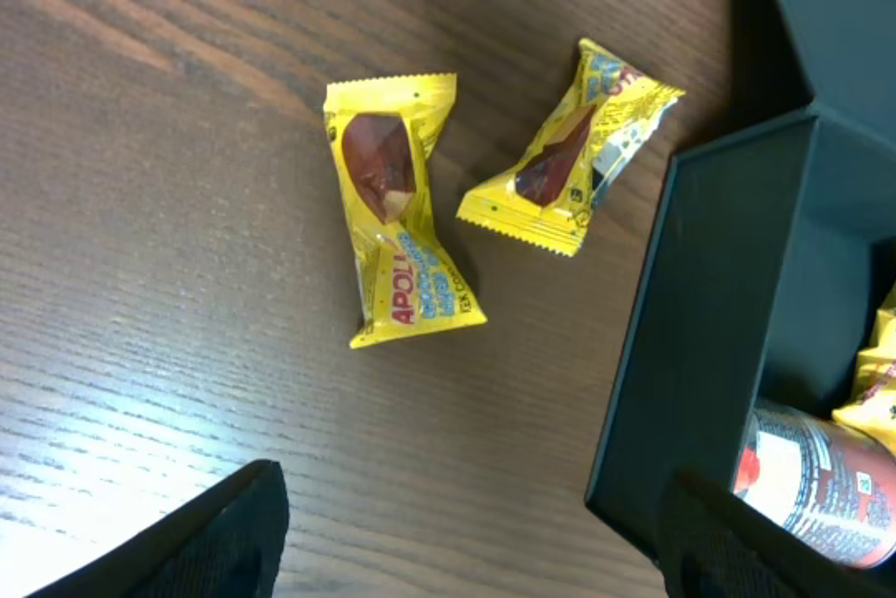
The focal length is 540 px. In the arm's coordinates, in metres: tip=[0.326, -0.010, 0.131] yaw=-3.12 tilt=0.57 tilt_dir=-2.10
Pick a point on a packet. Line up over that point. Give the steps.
Packet: pixel (385, 113)
Spot straight below the gripper: (360, 383)
Error right in the image ≈ 0.004 m
Error up in the image ≈ 0.107 m
Image right, in the arm's axes = (cos(yaw), sin(yaw)) = (cos(-3.12), sin(-3.12)) = (-1.000, -0.022)
Image up, in the arm's axes = (-sin(yaw), cos(yaw)) = (0.022, -1.000)
Move = error right × image right + error up × image up = 0.004 × (-1.000, -0.022) + 0.107 × (0.022, -1.000) = (-0.002, -0.107) m
New position = tip + move = (0.326, -0.010) + (-0.002, -0.107) = (0.324, -0.117) m
Length of the move = √((-0.002)² + (-0.107)²) = 0.107 m
Lined up already (within 0.02 m)? 0.107 ≥ 0.02, so no
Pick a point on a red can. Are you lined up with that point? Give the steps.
Red can: pixel (820, 475)
Spot straight below the gripper: (360, 383)
Error right in the image ≈ 0.174 m
Error up in the image ≈ -0.033 m
Image right, in the arm's axes = (cos(yaw), sin(yaw)) = (cos(-3.12), sin(-3.12)) = (-1.000, -0.022)
Image up, in the arm's axes = (-sin(yaw), cos(yaw)) = (0.022, -1.000)
Move = error right × image right + error up × image up = 0.174 × (-1.000, -0.022) + (-0.033) × (0.022, -1.000) = (-0.175, 0.029) m
New position = tip + move = (0.326, -0.010) + (-0.175, 0.029) = (0.151, 0.019) m
Length of the move = √((-0.175)² + 0.029²) = 0.177 m
Lined up (within 0.02 m)? 0.177 ≥ 0.02, so no
